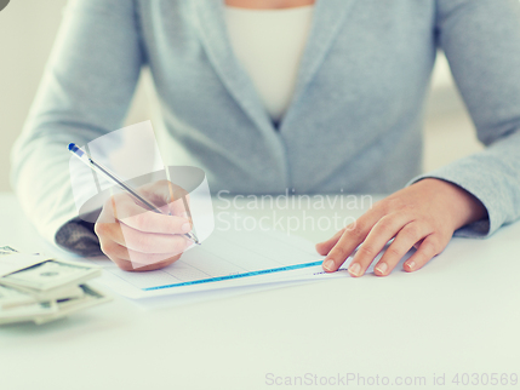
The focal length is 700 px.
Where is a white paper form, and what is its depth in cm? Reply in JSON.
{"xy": [221, 264], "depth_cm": 64.8}
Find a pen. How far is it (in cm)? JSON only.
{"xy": [119, 182], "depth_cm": 58.6}
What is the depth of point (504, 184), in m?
0.758
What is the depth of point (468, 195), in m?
0.734
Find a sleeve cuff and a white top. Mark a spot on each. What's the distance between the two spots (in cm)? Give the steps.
Sleeve cuff: at (474, 190), depth ~ 72.6 cm
White top: at (270, 50), depth ~ 98.0 cm
Offset in the image plane ~ 27.5 cm
Depth offset = 98.0 - 72.6 = 25.4 cm
Straight-line distance = sqrt(offset in the image plane**2 + depth offset**2) = sqrt(27.5**2 + 25.4**2) = 37.4 cm
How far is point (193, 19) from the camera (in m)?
0.979
